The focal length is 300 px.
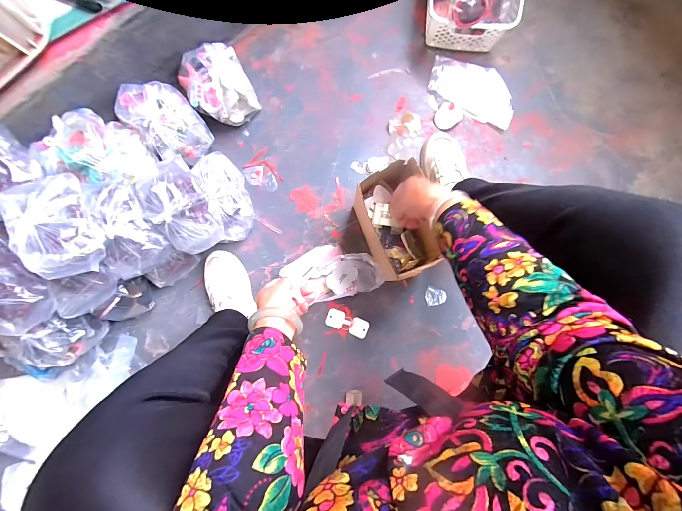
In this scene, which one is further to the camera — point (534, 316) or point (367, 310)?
point (367, 310)

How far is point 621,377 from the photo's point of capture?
0.599 ft

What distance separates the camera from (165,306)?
0.709 metres

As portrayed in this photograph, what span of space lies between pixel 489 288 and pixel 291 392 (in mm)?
247

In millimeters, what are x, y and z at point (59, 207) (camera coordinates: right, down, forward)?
(-441, -76, 470)

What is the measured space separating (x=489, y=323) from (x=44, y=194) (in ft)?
2.194

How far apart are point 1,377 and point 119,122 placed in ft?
2.230

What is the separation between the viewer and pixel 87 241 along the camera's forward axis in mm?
495

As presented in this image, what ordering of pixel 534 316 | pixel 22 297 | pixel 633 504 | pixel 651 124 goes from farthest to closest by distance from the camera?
pixel 651 124, pixel 22 297, pixel 534 316, pixel 633 504

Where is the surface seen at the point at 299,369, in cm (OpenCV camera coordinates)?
(-5.4, 14.7, 38.7)

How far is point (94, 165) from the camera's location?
554mm

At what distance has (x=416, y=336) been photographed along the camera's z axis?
27.60 inches

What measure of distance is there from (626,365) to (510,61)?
31.12 inches

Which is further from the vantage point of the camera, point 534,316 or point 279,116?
point 279,116

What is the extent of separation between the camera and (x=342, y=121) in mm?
724

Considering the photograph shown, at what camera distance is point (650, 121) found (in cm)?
71.1

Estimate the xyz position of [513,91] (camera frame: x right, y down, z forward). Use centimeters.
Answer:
(41.6, -39.6, 72.0)

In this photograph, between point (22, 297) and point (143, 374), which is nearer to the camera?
point (143, 374)

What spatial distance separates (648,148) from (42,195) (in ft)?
4.068

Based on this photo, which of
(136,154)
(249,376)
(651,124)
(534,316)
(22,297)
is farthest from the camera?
(651,124)

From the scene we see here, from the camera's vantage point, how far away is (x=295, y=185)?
72.0 cm

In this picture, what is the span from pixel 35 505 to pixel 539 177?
96.5cm

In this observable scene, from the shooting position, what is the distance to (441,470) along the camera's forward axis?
17.8 cm
